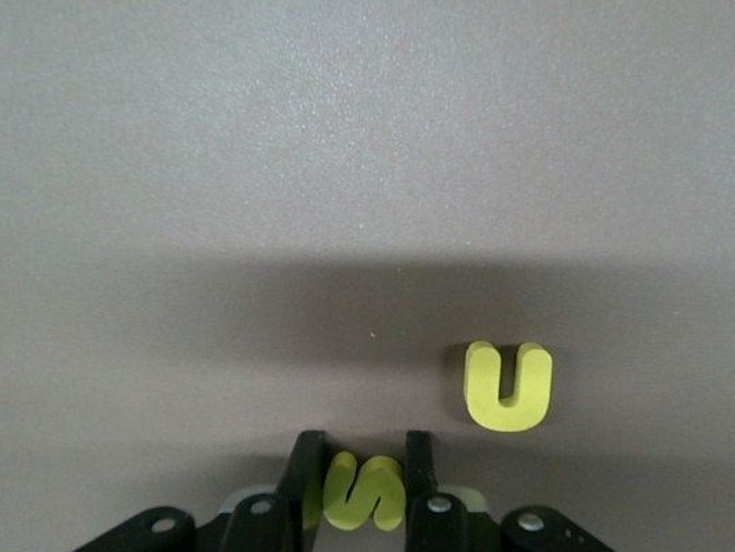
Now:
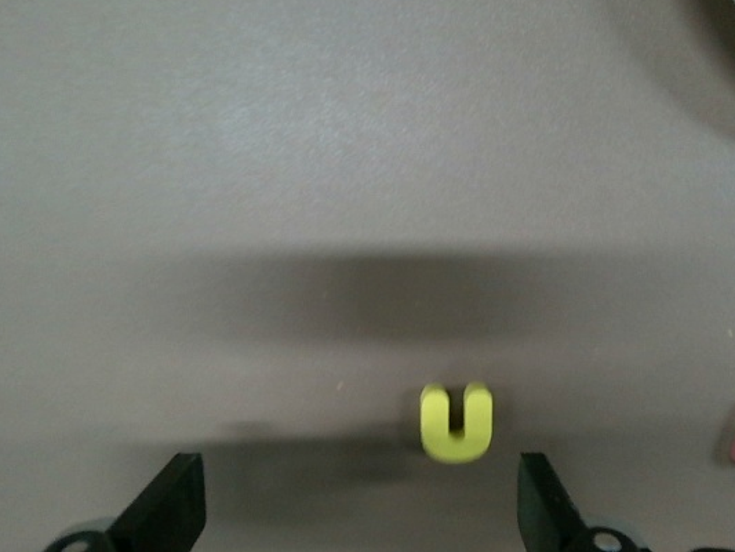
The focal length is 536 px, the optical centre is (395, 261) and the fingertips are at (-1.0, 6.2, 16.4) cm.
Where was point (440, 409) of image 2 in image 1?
[490, 371]
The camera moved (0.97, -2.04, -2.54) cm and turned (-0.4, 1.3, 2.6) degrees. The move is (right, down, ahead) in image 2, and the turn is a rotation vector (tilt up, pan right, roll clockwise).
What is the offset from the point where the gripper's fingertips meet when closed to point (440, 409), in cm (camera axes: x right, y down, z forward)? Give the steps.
Same point in image 1: (490, 371)
Lens distortion: small
Corrected for the turn = (490, 371) rotated by (0.4, -1.3, -2.6) degrees = (482, 363)
Parallax in y = 363 - 409 = -46 px
Pixels from centre = 363 - 261 = 102 px
Depth = (focal length · move down - pixels from centre · move ahead) / parallax = (536 · (-2.04) - 102 · (-2.54)) / (-46) = (-1093.44 - (-259.08)) / (-46) = -834.36 / (-46) = 18.1 cm
Right of the camera = (x - centre x) · depth / focal length = (440 - 395) · 18.1 / 536 = 1.5 cm
Down from the camera = (y - centre y) · depth / focal length = (409 - 261) · 18.1 / 536 = 5.0 cm
Offset = (right, down, depth) - fingertips = (1.5, 5.0, 18.1) - (-1.0, 6.2, 16.4) = (2.5, -1.2, 1.7) cm
If I closed now, would that point be between the fingertips? no
